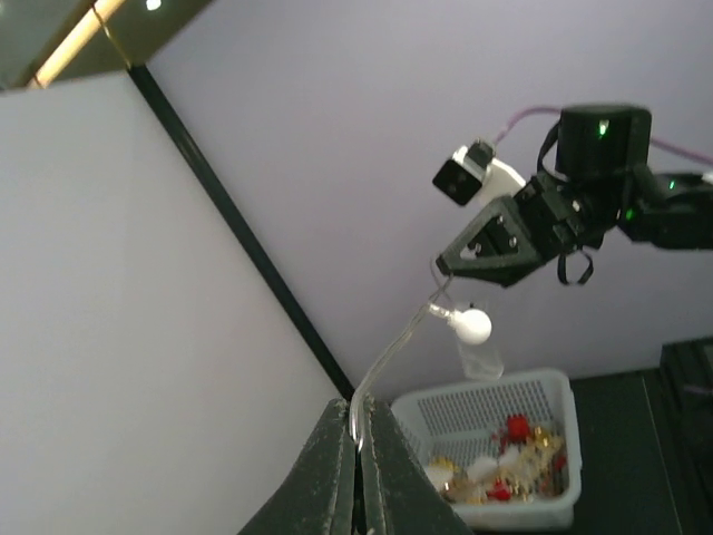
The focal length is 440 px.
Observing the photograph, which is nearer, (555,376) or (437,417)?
(555,376)

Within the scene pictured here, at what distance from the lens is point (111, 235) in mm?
771

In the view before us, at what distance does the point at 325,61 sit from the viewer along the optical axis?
782 mm

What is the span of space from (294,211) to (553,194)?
685 mm

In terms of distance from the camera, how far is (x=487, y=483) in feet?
2.42

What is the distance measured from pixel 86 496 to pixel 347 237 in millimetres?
634

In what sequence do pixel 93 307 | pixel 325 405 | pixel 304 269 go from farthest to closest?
pixel 325 405 > pixel 304 269 > pixel 93 307

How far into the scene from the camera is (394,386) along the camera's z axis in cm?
111.5

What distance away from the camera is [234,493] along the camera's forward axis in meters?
0.83

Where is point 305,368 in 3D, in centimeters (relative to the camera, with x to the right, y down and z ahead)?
(-13.0, 24.4, 108.9)

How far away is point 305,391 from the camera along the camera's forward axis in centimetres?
106.6

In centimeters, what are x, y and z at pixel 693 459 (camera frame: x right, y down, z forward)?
(49.0, 27.6, 63.0)

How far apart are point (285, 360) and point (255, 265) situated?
0.24 meters

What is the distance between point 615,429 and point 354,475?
0.82m

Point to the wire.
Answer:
(392, 351)

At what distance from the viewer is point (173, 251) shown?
2.849ft

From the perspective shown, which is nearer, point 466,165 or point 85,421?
point 466,165

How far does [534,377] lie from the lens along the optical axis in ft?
2.55
